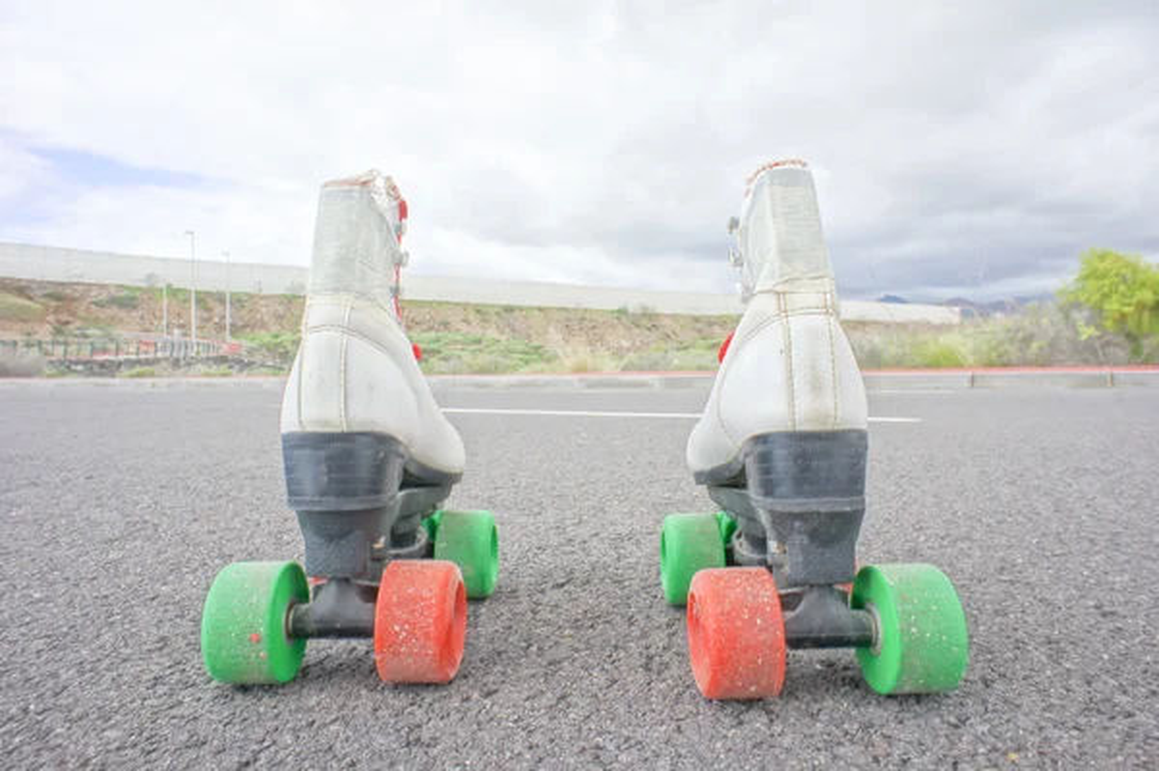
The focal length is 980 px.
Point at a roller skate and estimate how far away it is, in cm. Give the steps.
Position in the image: (792, 485)
Opposite edges: (762, 169), (777, 694)
Size in the image = sqrt((777 - 762)^2 + (694 - 169)^2) = 525 px
Real size ≈ 28.4 cm
Distance from the camera = focal length * real size / size in the image = 980 * 28.4 / 525 = 53.0 cm
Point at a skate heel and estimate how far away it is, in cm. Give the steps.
Position in the image: (800, 505)
Opposite edges: (783, 586), (816, 431)
Size in the image = sqrt((816 - 783)^2 + (586 - 431)^2) = 158 px
Real size ≈ 8.5 cm
Distance from the camera = focal length * real size / size in the image = 980 * 8.5 / 158 = 52.7 cm
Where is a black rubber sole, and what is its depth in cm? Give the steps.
Position in the image: (350, 470)
Opposite edges: (284, 470), (460, 474)
Size in the image = sqrt((460 - 284)^2 + (474 - 470)^2) = 176 px
Real size ≈ 9.7 cm
Distance from the camera = focal length * real size / size in the image = 980 * 9.7 / 176 = 54.0 cm
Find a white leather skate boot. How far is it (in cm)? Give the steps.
Position in the image: (785, 397)
Opposite edges: (777, 165), (792, 582)
Size in the image = sqrt((792 - 777)^2 + (582 - 165)^2) = 417 px
Real size ≈ 23.0 cm
Distance from the camera = focal length * real size / size in the image = 980 * 23.0 / 417 = 54.1 cm
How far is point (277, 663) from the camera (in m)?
0.535
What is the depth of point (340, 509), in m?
0.531
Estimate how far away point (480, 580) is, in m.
0.697
